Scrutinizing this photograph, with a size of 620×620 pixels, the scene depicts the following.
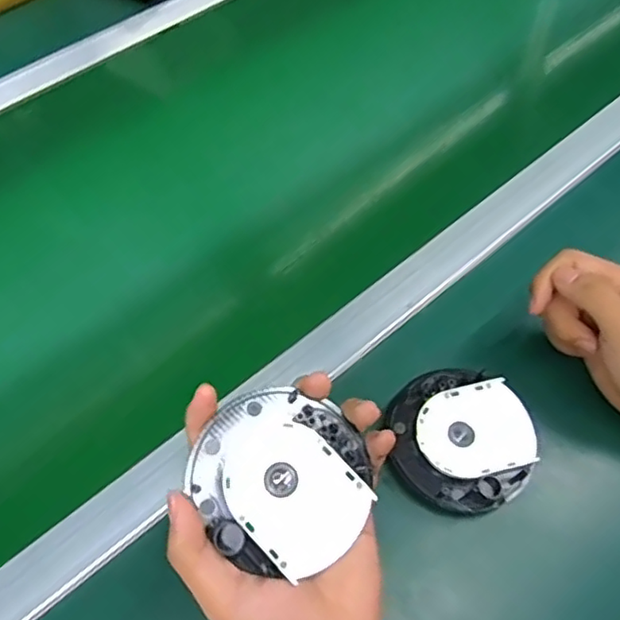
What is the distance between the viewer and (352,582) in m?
0.324

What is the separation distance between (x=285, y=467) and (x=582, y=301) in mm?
215

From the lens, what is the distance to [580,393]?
442 mm

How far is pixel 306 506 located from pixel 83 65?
580mm

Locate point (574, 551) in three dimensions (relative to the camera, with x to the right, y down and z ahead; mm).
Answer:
(178, 162, 414)

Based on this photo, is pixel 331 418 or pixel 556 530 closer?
pixel 331 418

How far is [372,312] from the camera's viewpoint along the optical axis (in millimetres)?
514

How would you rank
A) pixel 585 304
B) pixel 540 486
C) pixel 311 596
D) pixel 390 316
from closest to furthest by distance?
1. pixel 311 596
2. pixel 585 304
3. pixel 540 486
4. pixel 390 316

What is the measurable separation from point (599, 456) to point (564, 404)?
1.64 inches

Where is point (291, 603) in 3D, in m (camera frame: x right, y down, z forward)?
(-0.009, 0.145, 0.304)

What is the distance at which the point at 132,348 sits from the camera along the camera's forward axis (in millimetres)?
1065

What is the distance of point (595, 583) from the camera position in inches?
15.93

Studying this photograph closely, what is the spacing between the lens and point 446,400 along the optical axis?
0.422 metres

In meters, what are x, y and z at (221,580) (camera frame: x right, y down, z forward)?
(-0.043, 0.132, 0.300)

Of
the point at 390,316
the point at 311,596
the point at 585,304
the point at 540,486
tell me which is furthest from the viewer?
the point at 390,316

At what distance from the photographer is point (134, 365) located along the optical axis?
107.3 centimetres

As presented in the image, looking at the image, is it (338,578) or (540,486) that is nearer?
(338,578)

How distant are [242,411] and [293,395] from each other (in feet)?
0.099

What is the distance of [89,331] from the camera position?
39.74 inches

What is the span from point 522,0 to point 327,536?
52.51 inches

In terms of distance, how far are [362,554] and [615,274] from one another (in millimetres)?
237

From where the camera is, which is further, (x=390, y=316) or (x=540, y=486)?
(x=390, y=316)

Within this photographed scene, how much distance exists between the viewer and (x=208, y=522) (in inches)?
12.40
